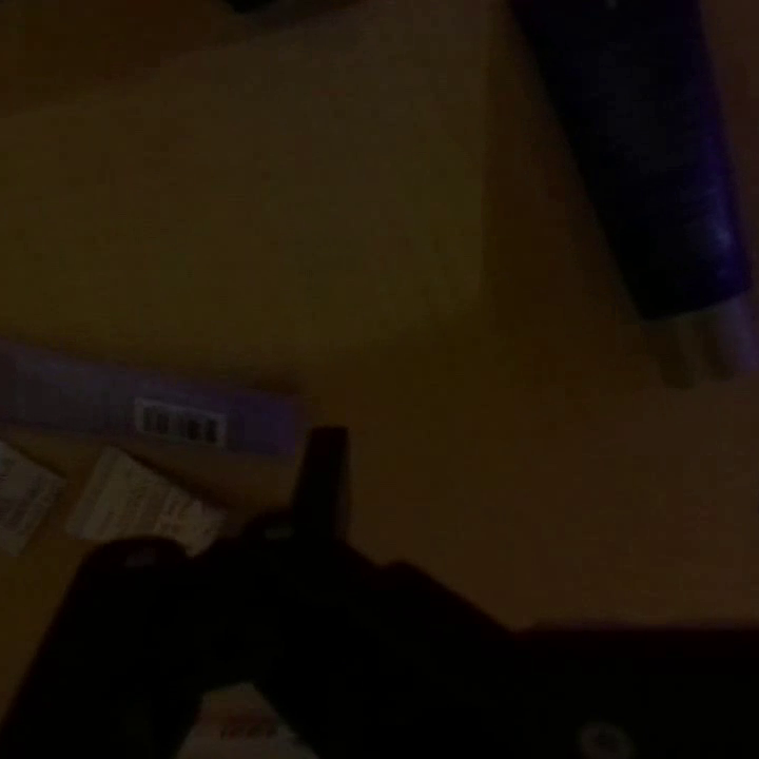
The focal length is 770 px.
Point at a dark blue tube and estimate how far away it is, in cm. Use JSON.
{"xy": [646, 158], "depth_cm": 20.1}
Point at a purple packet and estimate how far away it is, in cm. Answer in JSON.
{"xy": [130, 397], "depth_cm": 22.8}
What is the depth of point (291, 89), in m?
0.218
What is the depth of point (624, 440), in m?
0.249
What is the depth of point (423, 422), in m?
0.246
